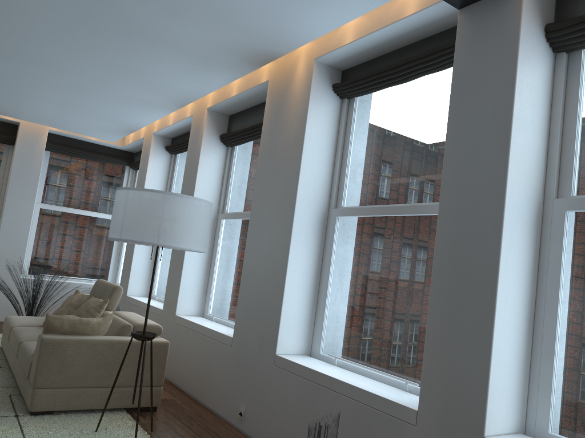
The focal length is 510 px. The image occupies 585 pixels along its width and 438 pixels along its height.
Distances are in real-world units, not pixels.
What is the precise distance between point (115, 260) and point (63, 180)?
1.58m

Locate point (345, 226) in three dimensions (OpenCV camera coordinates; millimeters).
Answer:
(407, 59, 3898)

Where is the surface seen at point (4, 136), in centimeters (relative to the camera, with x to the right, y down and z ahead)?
(-438, -126, 770)

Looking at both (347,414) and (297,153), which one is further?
(297,153)

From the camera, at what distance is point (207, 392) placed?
4.59 metres

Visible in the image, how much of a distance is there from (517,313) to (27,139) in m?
7.54

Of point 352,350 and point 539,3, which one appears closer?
point 539,3

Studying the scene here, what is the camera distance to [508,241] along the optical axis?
7.99 feet

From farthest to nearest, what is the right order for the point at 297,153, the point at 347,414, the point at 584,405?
the point at 297,153, the point at 347,414, the point at 584,405

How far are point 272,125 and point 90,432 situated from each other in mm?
2754

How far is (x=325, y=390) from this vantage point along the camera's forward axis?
3260 millimetres

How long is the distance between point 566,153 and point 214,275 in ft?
12.8

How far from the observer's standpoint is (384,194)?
366 cm

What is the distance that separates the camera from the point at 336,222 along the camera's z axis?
3993mm

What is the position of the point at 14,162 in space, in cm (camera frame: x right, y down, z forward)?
(-418, -85, 763)

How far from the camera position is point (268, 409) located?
12.3 feet

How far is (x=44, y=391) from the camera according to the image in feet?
12.3

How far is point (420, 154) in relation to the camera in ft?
11.3

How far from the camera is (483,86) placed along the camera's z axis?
2639 mm

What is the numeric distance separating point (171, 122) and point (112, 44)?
2.43 m

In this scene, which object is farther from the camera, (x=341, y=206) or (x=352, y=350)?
(x=341, y=206)

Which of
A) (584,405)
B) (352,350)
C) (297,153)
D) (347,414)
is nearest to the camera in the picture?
(584,405)

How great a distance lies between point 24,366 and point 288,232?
2.41 m
